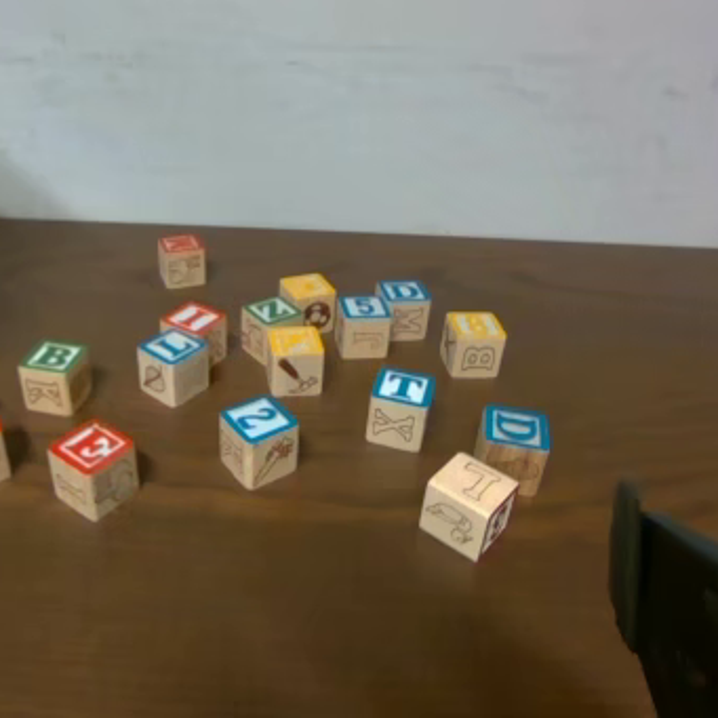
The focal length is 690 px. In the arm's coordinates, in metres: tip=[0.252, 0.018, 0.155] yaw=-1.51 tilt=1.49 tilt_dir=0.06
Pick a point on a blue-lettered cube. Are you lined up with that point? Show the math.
Blue-lettered cube: pixel (260, 430)
Going straight down, the gripper lands: below the picture
Offset right in the picture: about -0.001 m
Offset up in the picture: about 0.200 m
Picture right, in the arm's axes = (cos(yaw), sin(yaw)) = (cos(-1.51), sin(-1.51)) = (0.061, -0.998)
Picture up, in the arm's axes = (-sin(yaw), cos(yaw)) = (0.998, 0.061)
Move = offset right * picture right + offset up * picture up = -0.001 * (0.061, -0.998) + 0.200 * (0.998, 0.061) = (0.200, 0.013) m
Target = tip + move = (0.252, 0.018) + (0.200, 0.013) = (0.452, 0.031) m
Length of the move = sqrt(0.200^2 + 0.013^2) = 0.200 m
Lined up (within 0.02 m)? 0.200 >= 0.02, so no
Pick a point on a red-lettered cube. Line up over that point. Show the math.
Red-lettered cube: pixel (91, 455)
Going straight down, the gripper lands: below the picture
Offset right in the picture: about -0.078 m
Offset up in the picture: about 0.181 m
Picture right, in the arm's axes = (cos(yaw), sin(yaw)) = (cos(-1.51), sin(-1.51)) = (0.061, -0.998)
Picture up, in the arm's axes = (-sin(yaw), cos(yaw)) = (0.998, 0.061)
Move = offset right * picture right + offset up * picture up = -0.078 * (0.061, -0.998) + 0.181 * (0.998, 0.061) = (0.176, 0.089) m
Target = tip + move = (0.252, 0.018) + (0.176, 0.089) = (0.428, 0.107) m
Length of the move = sqrt(0.176^2 + 0.089^2) = 0.197 m
Lined up already (within 0.02 m)? 0.197 >= 0.02, so no
